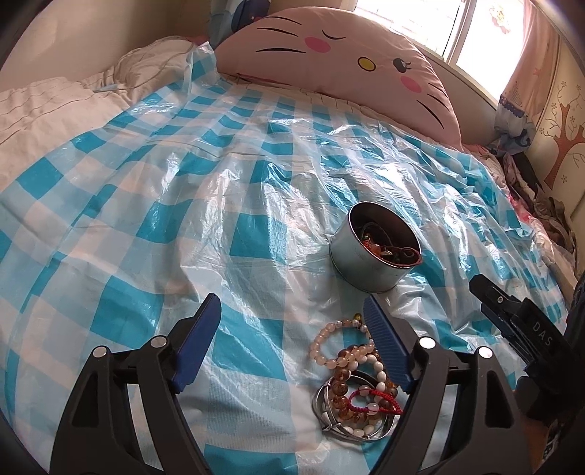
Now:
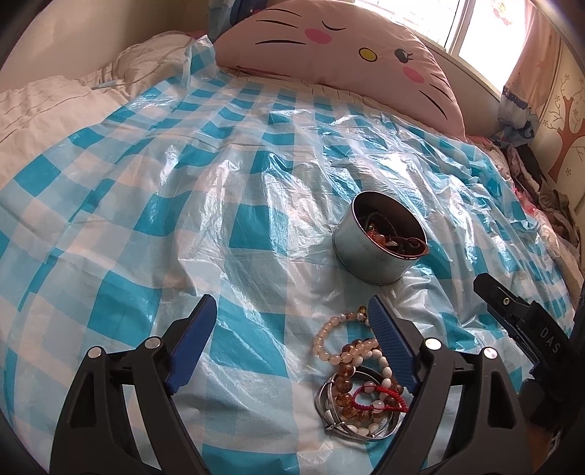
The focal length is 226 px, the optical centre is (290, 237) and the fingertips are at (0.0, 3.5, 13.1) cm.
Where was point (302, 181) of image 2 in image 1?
[300, 191]
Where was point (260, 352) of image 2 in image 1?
[259, 356]
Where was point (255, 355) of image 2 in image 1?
[255, 359]
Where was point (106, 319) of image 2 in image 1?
[109, 323]
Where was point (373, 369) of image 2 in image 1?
[368, 374]
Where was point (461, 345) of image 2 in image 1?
[455, 349]
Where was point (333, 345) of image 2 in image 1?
[329, 350]
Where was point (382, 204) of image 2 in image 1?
[377, 214]
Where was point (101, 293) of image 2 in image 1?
[104, 298]
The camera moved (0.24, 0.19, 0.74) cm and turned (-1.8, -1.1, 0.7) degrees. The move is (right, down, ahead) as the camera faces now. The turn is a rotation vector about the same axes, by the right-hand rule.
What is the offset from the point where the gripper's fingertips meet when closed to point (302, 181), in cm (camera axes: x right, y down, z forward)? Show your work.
In image 1: (300, 191)
Lens distortion: small
Without the rotation = (300, 191) rotated by (1.8, 1.1, -0.7) degrees = (304, 183)
Disparity in x = 304 - 302 = 2 px, too small to triangulate
Depth ~ 29.1 cm
Right of the camera ~ 1.5 cm
Down from the camera ~ -7.5 cm
Offset = (right, down, depth) - fingertips = (1.5, -7.5, 29.1) - (0.0, 3.5, 13.1) = (1.5, -11.0, 16.0) cm
Is that point where the fingertips would close? no
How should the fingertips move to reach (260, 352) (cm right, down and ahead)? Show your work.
In image 1: (259, 356)
Lens distortion: too large to triangulate
Depth ~ 13.8 cm
Right of the camera ~ -2.1 cm
Down from the camera ~ 7.8 cm
Offset = (right, down, depth) - fingertips = (-2.1, 7.8, 13.8) - (0.0, 3.5, 13.1) = (-2.1, 4.3, 0.7) cm
Is that point where the fingertips would close? no
